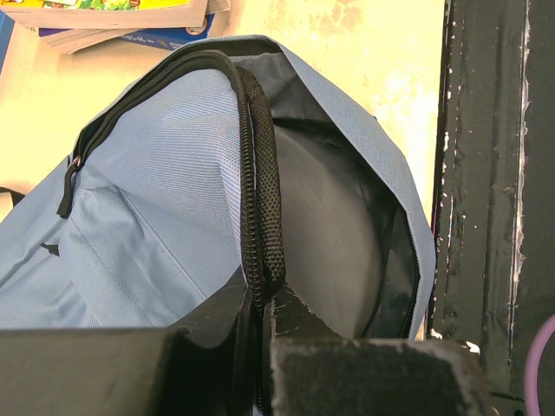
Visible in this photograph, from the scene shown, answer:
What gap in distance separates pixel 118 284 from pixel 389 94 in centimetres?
28.7

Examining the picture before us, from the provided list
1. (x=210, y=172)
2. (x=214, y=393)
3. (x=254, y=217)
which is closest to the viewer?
(x=214, y=393)

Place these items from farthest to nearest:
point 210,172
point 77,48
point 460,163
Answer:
point 77,48, point 460,163, point 210,172

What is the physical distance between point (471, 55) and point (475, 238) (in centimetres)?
16.9

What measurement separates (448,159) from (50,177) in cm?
36.3

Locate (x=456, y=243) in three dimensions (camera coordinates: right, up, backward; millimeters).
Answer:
(148, -28, -287)

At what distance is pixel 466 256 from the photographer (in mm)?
284

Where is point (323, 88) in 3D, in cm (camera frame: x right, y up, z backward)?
(2.7, 8.1, -22.5)

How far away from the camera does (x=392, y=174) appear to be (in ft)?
0.662

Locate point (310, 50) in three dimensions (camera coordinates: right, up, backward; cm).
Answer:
(2.8, 16.0, -33.6)

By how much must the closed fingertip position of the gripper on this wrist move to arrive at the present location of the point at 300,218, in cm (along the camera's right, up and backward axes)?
(2.2, 1.8, -11.7)

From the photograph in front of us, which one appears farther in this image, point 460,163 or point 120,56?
point 120,56

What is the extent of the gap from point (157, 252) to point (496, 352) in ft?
0.914

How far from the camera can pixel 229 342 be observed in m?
0.064

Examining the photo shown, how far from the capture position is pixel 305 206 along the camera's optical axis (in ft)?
0.882

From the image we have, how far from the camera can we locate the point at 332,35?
1.100 ft

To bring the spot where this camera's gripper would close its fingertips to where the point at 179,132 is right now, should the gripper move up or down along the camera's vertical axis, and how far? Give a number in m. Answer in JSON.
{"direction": "up", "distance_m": 0.062}

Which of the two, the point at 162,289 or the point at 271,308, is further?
the point at 162,289

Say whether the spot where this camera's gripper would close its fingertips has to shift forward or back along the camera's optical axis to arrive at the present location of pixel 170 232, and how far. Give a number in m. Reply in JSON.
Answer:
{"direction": "forward", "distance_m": 0.088}

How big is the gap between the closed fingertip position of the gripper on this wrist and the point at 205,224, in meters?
0.048

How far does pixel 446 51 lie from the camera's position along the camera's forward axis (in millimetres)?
314

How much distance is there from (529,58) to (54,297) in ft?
1.499

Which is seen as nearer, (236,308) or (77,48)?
(236,308)

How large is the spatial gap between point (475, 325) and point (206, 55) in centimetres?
28.2

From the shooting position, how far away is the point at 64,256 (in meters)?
0.267

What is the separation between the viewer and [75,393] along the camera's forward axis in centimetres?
3.0

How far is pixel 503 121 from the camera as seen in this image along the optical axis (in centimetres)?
29.3
